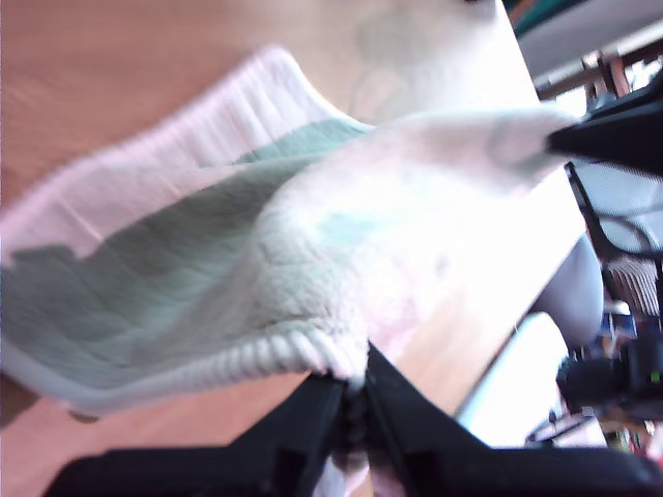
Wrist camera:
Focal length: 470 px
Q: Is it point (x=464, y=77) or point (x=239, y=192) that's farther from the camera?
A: Point (x=464, y=77)
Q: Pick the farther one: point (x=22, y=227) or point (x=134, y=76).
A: Point (x=134, y=76)
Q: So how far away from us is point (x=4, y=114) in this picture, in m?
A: Approx. 0.216 meters
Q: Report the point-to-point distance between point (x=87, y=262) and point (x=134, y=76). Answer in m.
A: Approx. 0.112 meters
